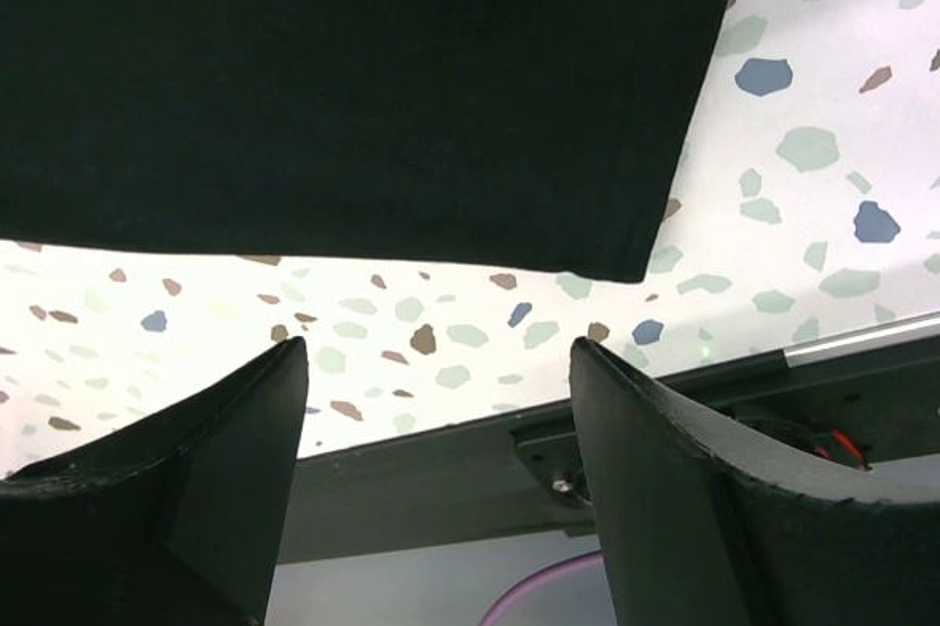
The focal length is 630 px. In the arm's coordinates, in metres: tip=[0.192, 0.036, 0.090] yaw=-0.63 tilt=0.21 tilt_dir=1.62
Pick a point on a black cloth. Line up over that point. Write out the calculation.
Black cloth: pixel (421, 74)
Where the gripper would land: (471, 167)
Error right in the picture ≈ -0.016 m
Error up in the picture ≈ 0.033 m
Picture right, in the arm's axes = (cos(yaw), sin(yaw)) = (cos(-0.63), sin(-0.63)) = (0.808, -0.589)
Picture up, in the arm's axes = (-sin(yaw), cos(yaw)) = (0.589, 0.808)
Move = error right × picture right + error up × picture up = -0.016 × (0.808, -0.589) + 0.033 × (0.589, 0.808) = (0.007, 0.036) m
New position = tip + move = (0.192, 0.036) + (0.007, 0.036) = (0.199, 0.072) m
Length of the move = √(0.007² + 0.036²) = 0.037 m
Lined up before the move (within 0.02 m)? 0.037 ≥ 0.02, so no
